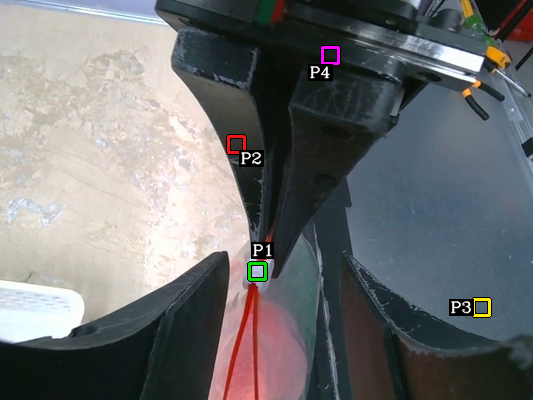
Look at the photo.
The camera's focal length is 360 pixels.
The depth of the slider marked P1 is 158 millimetres.
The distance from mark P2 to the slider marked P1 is 64 millimetres.
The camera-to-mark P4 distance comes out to 78 millimetres.
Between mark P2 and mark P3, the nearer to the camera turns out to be mark P2.
